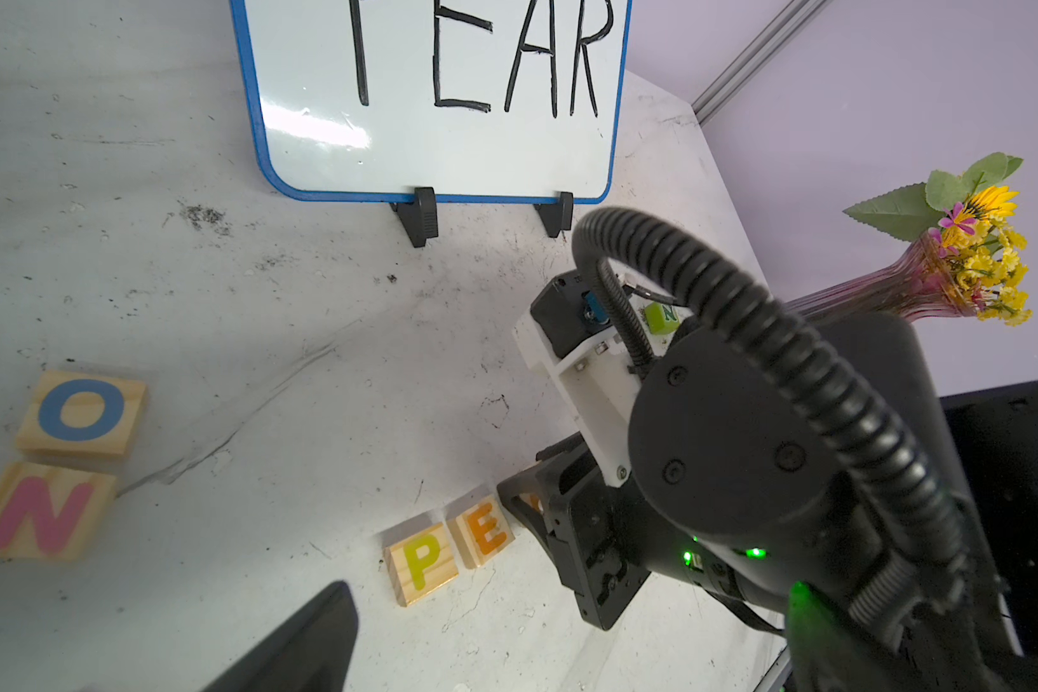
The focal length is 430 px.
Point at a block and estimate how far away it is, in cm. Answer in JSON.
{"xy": [84, 410], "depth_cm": 17.1}
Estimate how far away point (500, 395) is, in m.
0.31
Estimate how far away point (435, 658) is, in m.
0.23
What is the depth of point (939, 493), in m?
0.06
